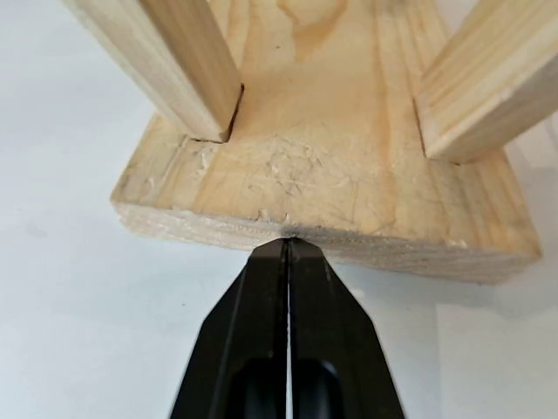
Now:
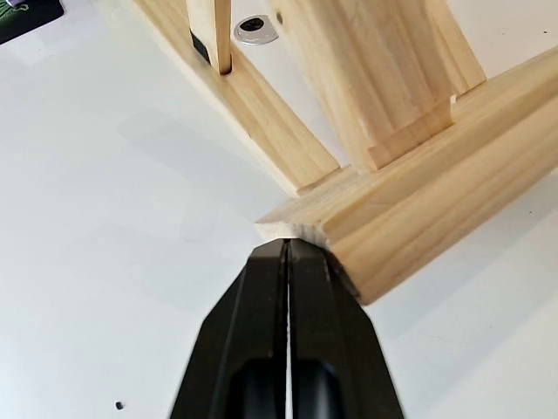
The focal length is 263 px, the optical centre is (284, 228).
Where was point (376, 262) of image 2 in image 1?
moved
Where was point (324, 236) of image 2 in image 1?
moved
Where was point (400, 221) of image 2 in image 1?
moved
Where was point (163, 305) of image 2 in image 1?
out of view
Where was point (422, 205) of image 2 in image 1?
moved
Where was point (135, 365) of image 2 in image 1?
out of view
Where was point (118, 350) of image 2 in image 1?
out of view
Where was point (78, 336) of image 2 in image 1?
out of view
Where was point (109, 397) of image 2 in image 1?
out of view
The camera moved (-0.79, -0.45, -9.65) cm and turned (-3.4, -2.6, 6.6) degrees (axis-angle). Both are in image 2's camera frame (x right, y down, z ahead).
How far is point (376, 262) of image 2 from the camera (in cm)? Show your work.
Same point in image 1: it moved, so can't triangulate
Estimated depth: about 8.3 cm
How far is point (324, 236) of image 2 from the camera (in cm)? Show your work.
Same point in image 1: it moved, so can't triangulate
Estimated depth: about 8.0 cm
